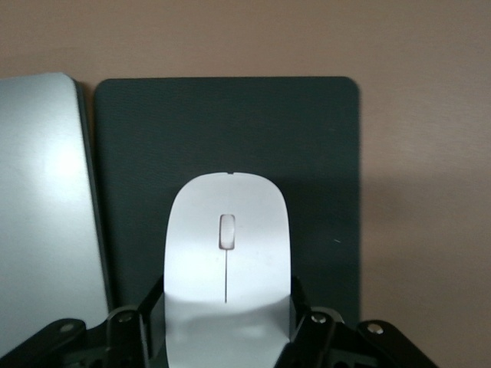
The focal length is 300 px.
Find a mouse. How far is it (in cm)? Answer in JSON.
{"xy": [227, 268], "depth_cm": 12.8}
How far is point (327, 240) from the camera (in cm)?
18.5
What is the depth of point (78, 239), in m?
0.172
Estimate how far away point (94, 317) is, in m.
0.175
